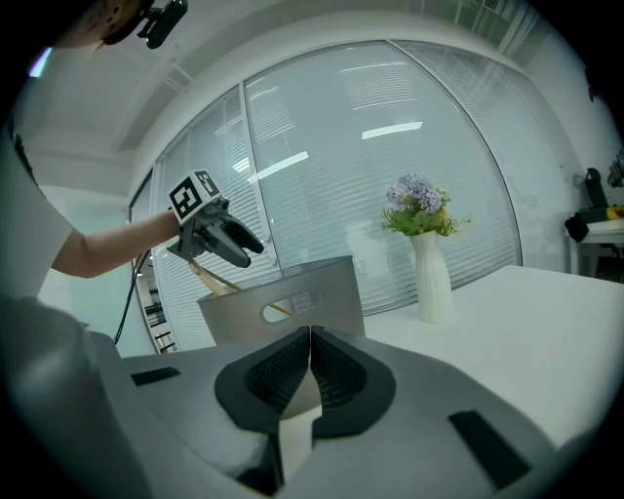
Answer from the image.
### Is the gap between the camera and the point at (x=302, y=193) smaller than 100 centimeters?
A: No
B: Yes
B

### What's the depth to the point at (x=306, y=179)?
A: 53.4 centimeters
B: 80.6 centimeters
A

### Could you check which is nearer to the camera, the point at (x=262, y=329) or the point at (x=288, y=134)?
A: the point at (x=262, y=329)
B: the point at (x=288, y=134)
A

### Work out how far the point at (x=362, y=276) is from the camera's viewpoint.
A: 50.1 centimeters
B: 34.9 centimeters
A

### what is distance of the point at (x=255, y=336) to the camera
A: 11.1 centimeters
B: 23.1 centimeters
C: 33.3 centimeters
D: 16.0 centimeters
D

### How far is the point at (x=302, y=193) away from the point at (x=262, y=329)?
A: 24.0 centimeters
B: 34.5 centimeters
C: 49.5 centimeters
C

